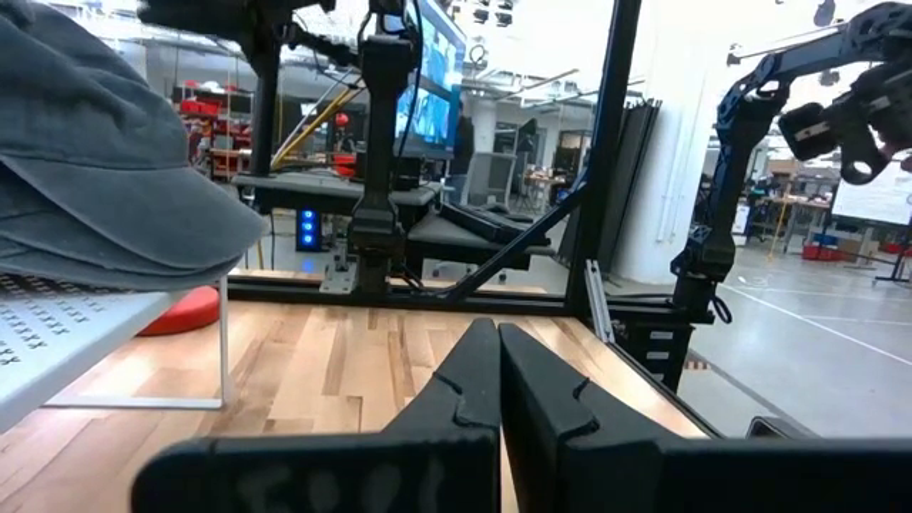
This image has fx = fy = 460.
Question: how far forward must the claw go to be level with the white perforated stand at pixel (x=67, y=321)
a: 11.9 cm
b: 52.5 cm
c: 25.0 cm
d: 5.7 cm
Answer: a

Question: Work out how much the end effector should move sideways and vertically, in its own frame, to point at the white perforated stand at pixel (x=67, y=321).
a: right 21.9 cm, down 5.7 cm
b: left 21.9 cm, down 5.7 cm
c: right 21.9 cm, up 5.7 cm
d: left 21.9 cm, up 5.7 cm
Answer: b

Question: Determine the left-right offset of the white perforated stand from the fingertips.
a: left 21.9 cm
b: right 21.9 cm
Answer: a

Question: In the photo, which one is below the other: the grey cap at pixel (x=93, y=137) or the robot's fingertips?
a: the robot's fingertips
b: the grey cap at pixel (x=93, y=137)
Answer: a

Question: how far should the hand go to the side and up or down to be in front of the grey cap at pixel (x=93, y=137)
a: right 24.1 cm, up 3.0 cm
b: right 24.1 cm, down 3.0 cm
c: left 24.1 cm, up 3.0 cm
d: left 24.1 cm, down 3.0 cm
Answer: c

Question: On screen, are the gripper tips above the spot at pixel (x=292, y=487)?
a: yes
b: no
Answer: a

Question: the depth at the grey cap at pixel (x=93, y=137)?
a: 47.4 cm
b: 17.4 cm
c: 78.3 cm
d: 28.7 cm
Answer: d

